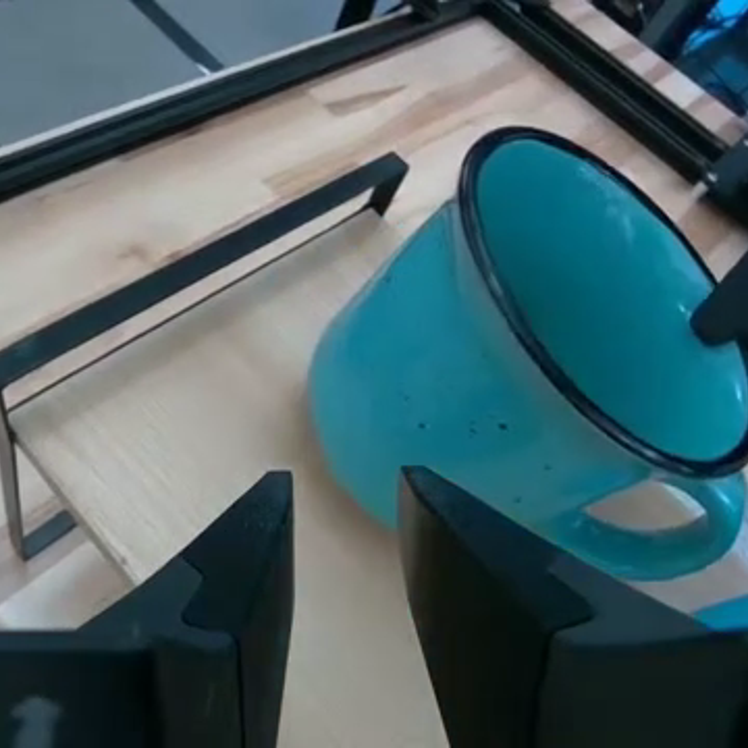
> From the camera's view, is the claim 'the teal mug at pixel column 516, row 372 is not left of the handle at pixel column 640, row 553' mistaken?
Yes
> Which side of the handle at pixel column 640, row 553, right or left from the camera's view, can a gripper come in from sideways with no risk of bumping the teal mug at pixel column 516, row 372?
Right
